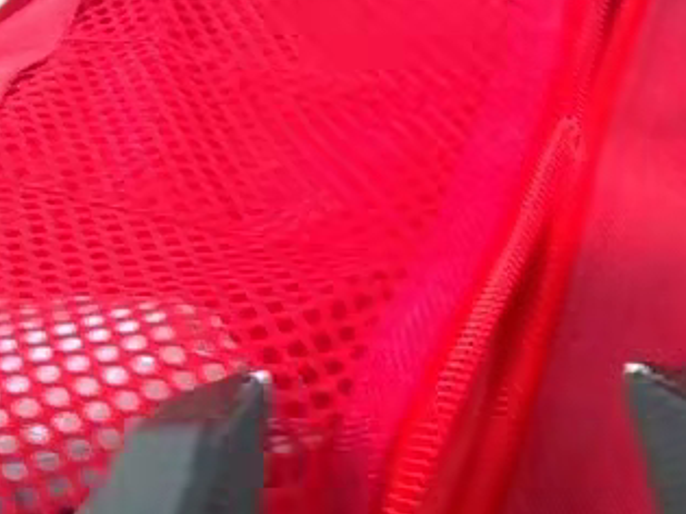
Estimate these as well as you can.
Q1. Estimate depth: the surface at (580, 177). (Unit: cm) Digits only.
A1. 14.1

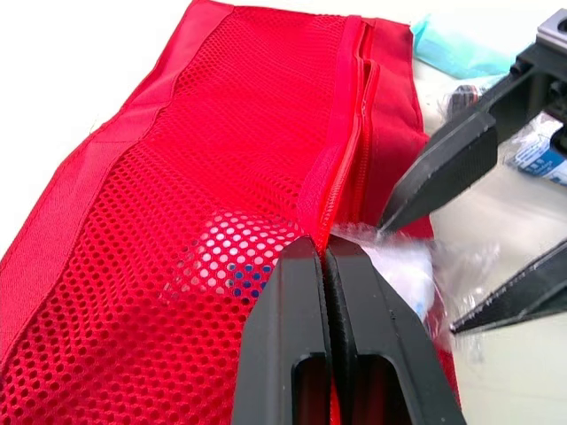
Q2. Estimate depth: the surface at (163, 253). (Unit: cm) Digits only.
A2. 13.0

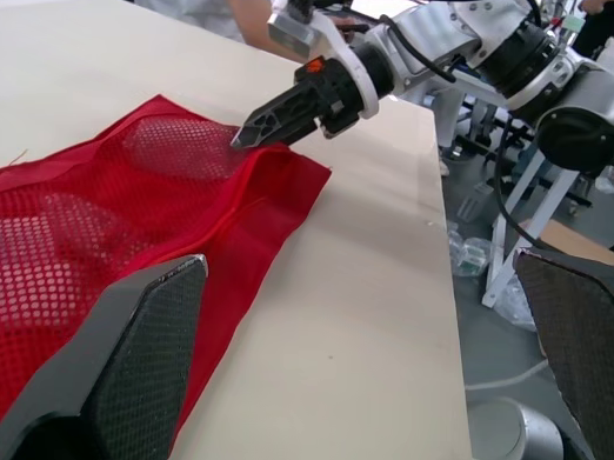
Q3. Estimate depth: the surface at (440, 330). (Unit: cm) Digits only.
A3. 30.9

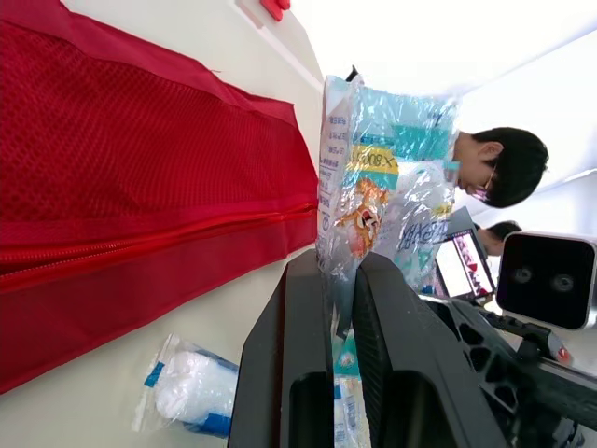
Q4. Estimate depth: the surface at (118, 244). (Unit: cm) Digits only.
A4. 17.0

